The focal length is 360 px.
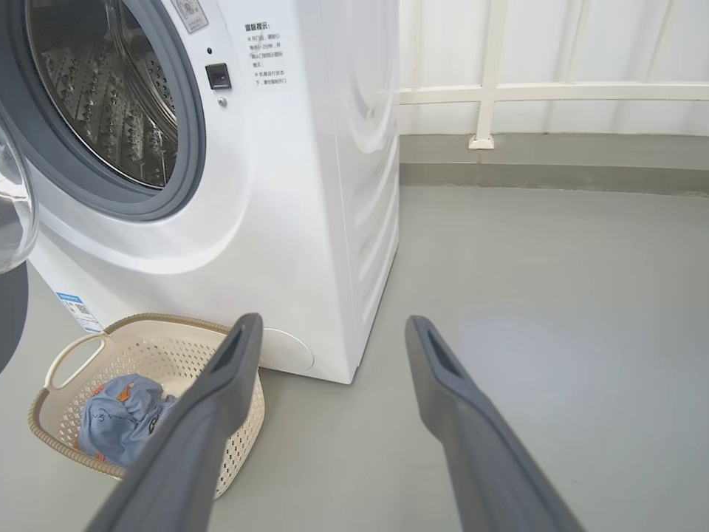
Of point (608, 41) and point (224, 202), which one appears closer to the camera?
point (224, 202)

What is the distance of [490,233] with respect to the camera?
0.880m

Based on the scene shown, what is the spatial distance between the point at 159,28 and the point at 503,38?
0.903 m

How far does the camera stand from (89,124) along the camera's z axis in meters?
0.509

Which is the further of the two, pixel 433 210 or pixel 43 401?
pixel 433 210

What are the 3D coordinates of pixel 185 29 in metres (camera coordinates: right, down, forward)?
(-0.148, -0.207, 0.304)

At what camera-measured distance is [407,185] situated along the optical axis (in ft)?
3.636

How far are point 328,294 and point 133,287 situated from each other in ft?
1.078

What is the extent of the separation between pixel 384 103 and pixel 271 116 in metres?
0.277

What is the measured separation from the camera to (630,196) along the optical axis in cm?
95.8

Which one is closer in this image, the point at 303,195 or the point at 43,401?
the point at 303,195

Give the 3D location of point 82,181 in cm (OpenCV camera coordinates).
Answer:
(-37.3, -11.6, 46.8)

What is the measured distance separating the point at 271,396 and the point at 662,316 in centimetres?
65.3

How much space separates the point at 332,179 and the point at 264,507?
39.6cm

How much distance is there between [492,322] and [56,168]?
0.707 metres

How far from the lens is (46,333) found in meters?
0.715

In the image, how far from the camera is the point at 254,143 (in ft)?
1.116

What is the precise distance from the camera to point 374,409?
53.6 cm

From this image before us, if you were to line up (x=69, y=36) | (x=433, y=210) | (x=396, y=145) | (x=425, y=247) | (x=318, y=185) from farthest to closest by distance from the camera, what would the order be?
(x=433, y=210)
(x=425, y=247)
(x=396, y=145)
(x=69, y=36)
(x=318, y=185)

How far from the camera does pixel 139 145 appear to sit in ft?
1.748

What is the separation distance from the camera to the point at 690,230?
0.826m

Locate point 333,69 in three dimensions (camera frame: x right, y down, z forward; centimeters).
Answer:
(-2.0, -18.4, 34.3)

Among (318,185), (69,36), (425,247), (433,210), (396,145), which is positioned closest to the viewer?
(318,185)
